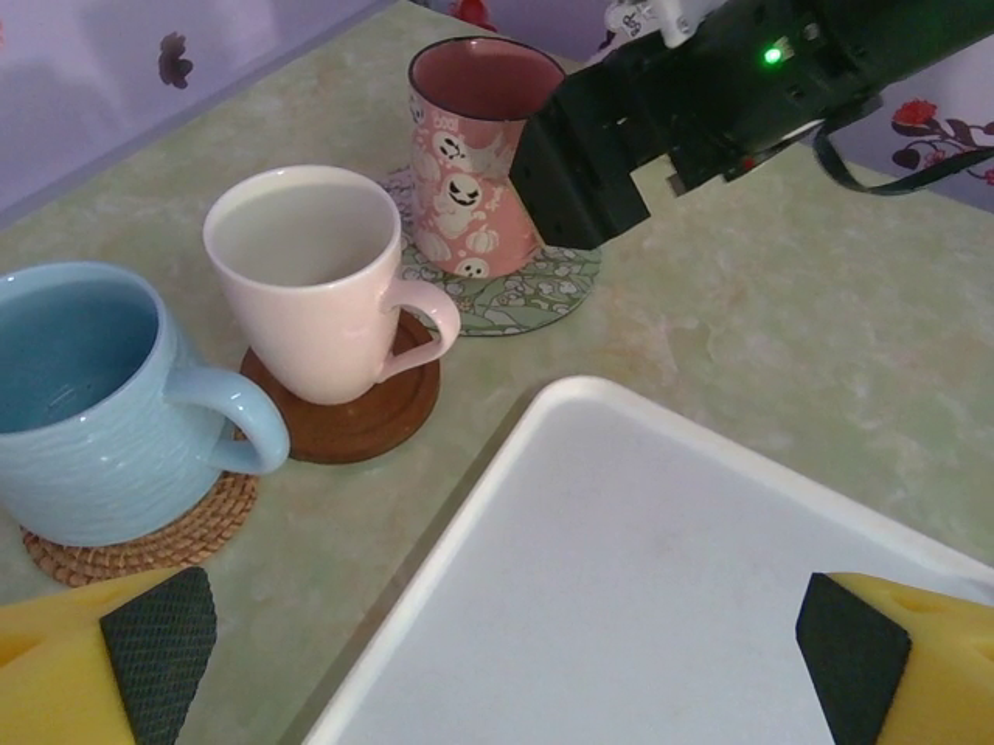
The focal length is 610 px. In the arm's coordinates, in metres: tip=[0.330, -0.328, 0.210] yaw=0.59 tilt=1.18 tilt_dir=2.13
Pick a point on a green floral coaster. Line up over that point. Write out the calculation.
Green floral coaster: pixel (522, 301)
Going straight down, the gripper lands at: (470, 736)
Error right in the picture ≈ 0.024 m
Error up in the picture ≈ 0.242 m
Picture right, in the arm's axes = (cos(yaw), sin(yaw)) = (cos(0.59), sin(0.59)) = (0.831, 0.556)
Picture up, in the arm's axes = (-sin(yaw), cos(yaw)) = (-0.556, 0.831)
Move = error right * picture right + error up * picture up = 0.024 * (0.831, 0.556) + 0.242 * (-0.556, 0.831) = (-0.115, 0.214) m
Target = tip + move = (0.330, -0.328) + (-0.115, 0.214) = (0.215, -0.114) m
Length of the move = sqrt((-0.115)^2 + 0.214^2) = 0.243 m
Lined up to begin with (within 0.02 m)? 0.243 >= 0.02, so no
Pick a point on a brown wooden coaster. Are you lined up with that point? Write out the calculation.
Brown wooden coaster: pixel (357, 430)
Going straight down, the gripper lands at: (470, 736)
Error right in the picture ≈ -0.064 m
Error up in the picture ≈ 0.136 m
Picture right, in the arm's axes = (cos(yaw), sin(yaw)) = (cos(0.59), sin(0.59)) = (0.831, 0.556)
Picture up, in the arm's axes = (-sin(yaw), cos(yaw)) = (-0.556, 0.831)
Move = error right * picture right + error up * picture up = -0.064 * (0.831, 0.556) + 0.136 * (-0.556, 0.831) = (-0.129, 0.077) m
Target = tip + move = (0.330, -0.328) + (-0.129, 0.077) = (0.201, -0.251) m
Length of the move = sqrt((-0.129)^2 + 0.077^2) = 0.150 m
Lined up (within 0.02 m)? 0.150 >= 0.02, so no
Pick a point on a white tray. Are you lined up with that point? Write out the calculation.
White tray: pixel (606, 598)
Going straight down, the gripper lands at: (470, 736)
Error right in the picture ≈ 0.061 m
Error up in the picture ≈ 0.058 m
Picture right, in the arm's axes = (cos(yaw), sin(yaw)) = (cos(0.59), sin(0.59)) = (0.831, 0.556)
Picture up, in the arm's axes = (-sin(yaw), cos(yaw)) = (-0.556, 0.831)
Move = error right * picture right + error up * picture up = 0.061 * (0.831, 0.556) + 0.058 * (-0.556, 0.831) = (0.018, 0.082) m
Target = tip + move = (0.330, -0.328) + (0.018, 0.082) = (0.348, -0.246) m
Length of the move = sqrt(0.018^2 + 0.082^2) = 0.084 m
Lined up (within 0.02 m)? 0.084 >= 0.02, so no
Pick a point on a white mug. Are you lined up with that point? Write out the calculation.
White mug: pixel (302, 239)
Going straight down, the gripper lands at: (470, 736)
Error right in the picture ≈ -0.092 m
Error up in the picture ≈ 0.197 m
Picture right, in the arm's axes = (cos(yaw), sin(yaw)) = (cos(0.59), sin(0.59)) = (0.831, 0.556)
Picture up, in the arm's axes = (-sin(yaw), cos(yaw)) = (-0.556, 0.831)
Move = error right * picture right + error up * picture up = -0.092 * (0.831, 0.556) + 0.197 * (-0.556, 0.831) = (-0.186, 0.113) m
Target = tip + move = (0.330, -0.328) + (-0.186, 0.113) = (0.144, -0.215) m
Length of the move = sqrt((-0.186)^2 + 0.113^2) = 0.218 m
Lined up (within 0.02 m)? 0.218 >= 0.02, so no
